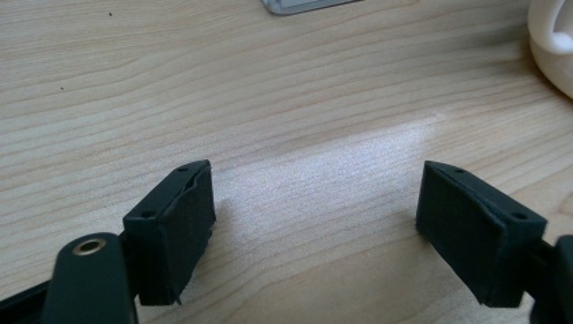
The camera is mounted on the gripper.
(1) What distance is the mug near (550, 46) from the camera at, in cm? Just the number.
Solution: 11.6
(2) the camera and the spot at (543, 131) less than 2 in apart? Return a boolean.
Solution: false
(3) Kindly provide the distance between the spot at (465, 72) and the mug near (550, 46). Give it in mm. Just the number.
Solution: 31
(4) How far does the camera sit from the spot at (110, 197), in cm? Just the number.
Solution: 11.0
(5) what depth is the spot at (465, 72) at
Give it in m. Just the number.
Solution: 0.142
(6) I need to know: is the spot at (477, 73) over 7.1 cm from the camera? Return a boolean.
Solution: true
